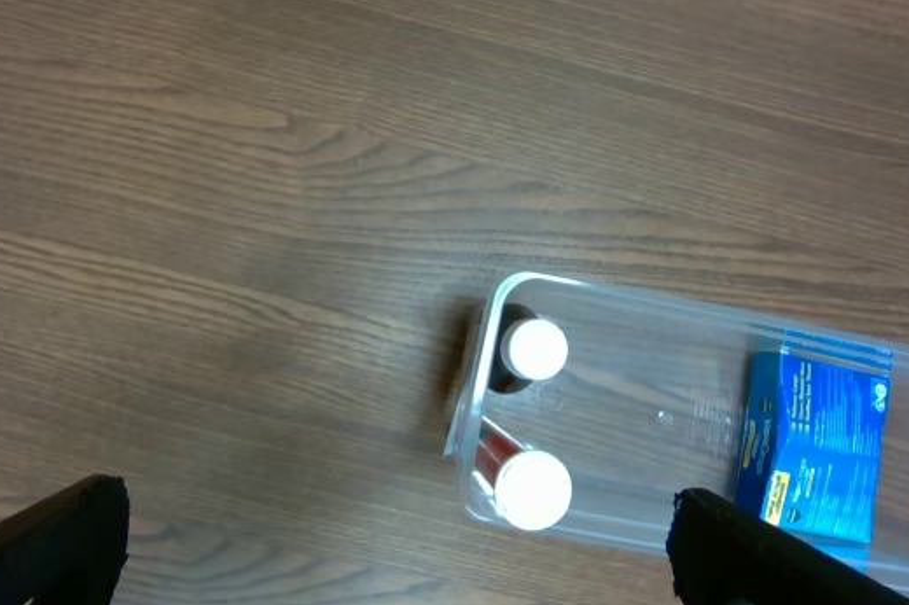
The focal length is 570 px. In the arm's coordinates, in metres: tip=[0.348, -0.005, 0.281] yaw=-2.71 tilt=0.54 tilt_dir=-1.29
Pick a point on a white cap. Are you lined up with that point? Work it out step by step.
White cap: pixel (532, 478)
Where the gripper would land: (354, 391)
Offset right in the image ≈ 0.074 m
Offset up in the image ≈ -0.028 m
Image right, in the arm's axes = (cos(yaw), sin(yaw)) = (cos(-2.71), sin(-2.71)) = (-0.908, -0.418)
Image up, in the arm's axes = (-sin(yaw), cos(yaw)) = (0.418, -0.908)
Move = offset right * image right + offset up * image up = 0.074 * (-0.908, -0.418) + (-0.028) * (0.418, -0.908) = (-0.079, -0.006) m
New position = tip + move = (0.348, -0.005) + (-0.079, -0.006) = (0.269, -0.011) m
Length of the move = sqrt((-0.079)^2 + (-0.006)^2) = 0.079 m
Lined up (within 0.02 m)? 0.079 >= 0.02, so no
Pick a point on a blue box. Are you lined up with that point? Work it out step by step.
Blue box: pixel (808, 474)
Where the gripper would land: (354, 391)
Offset right in the image ≈ 0.291 m
Offset up in the image ≈ -0.049 m
Image right, in the arm's axes = (cos(yaw), sin(yaw)) = (cos(-2.71), sin(-2.71)) = (-0.908, -0.418)
Image up, in the arm's axes = (-sin(yaw), cos(yaw)) = (0.418, -0.908)
Move = offset right * image right + offset up * image up = 0.291 * (-0.908, -0.418) + (-0.049) * (0.418, -0.908) = (-0.285, -0.077) m
New position = tip + move = (0.348, -0.005) + (-0.285, -0.077) = (0.063, -0.082) m
Length of the move = sqrt((-0.285)^2 + (-0.077)^2) = 0.295 m
Lined up (within 0.02 m)? 0.295 >= 0.02, so no
